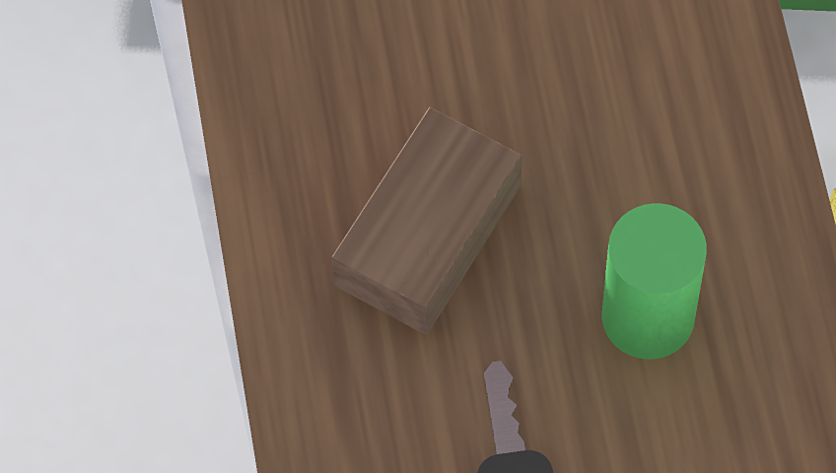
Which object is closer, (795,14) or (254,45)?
(254,45)

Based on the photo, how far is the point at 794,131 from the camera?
2.878ft

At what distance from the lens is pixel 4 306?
1.512m

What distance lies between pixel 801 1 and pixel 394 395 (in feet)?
2.110

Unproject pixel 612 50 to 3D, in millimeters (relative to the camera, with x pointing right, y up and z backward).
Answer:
(59, 57, -889)

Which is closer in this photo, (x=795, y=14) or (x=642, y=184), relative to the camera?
(x=642, y=184)

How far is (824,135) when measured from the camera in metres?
1.540

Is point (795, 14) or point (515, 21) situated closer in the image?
point (515, 21)

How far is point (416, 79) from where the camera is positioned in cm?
88.7

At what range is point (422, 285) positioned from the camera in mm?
836

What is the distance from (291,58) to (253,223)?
0.056m

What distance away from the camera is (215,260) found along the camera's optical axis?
111.3 cm

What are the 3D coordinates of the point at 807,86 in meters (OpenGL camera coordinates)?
(0.207, 0.080, -1.552)

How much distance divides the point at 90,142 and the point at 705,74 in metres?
0.712

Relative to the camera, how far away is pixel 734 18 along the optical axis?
893 millimetres

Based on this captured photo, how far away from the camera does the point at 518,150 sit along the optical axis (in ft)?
2.876

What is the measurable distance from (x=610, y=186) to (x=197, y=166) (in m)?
0.211
